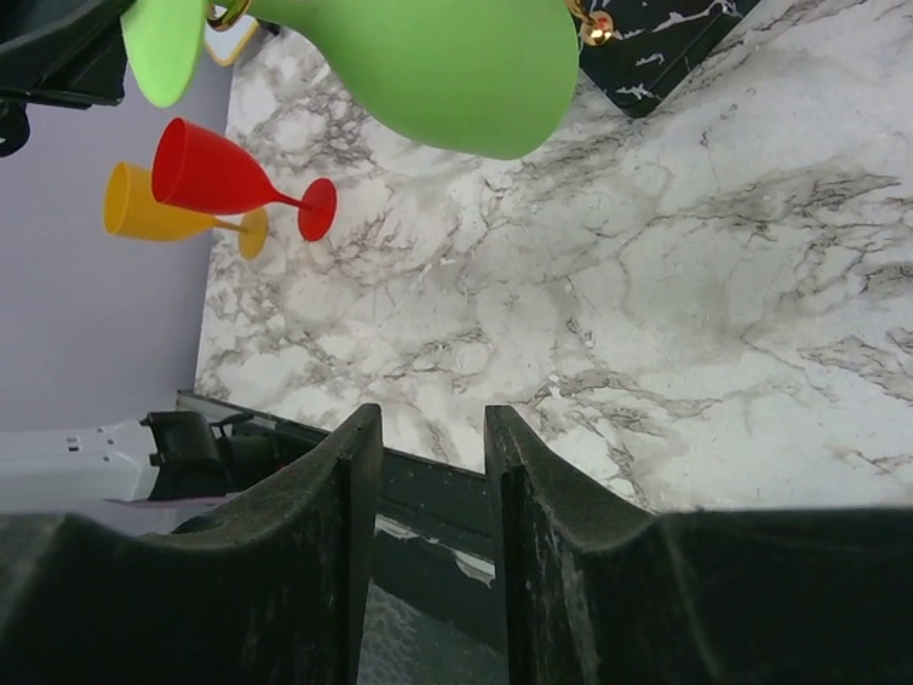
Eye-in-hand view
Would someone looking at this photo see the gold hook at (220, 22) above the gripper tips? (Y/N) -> Y.
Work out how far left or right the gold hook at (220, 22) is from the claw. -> Left 71 mm.
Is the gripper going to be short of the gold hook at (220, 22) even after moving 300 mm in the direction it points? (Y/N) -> N.
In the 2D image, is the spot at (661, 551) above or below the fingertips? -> Below.
